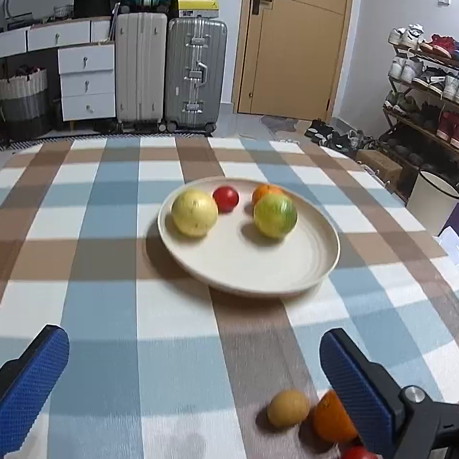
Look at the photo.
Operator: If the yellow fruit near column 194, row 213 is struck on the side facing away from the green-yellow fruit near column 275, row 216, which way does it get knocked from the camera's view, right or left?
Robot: Right.
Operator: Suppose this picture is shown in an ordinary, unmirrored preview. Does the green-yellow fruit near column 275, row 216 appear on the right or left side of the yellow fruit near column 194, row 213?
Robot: Right.
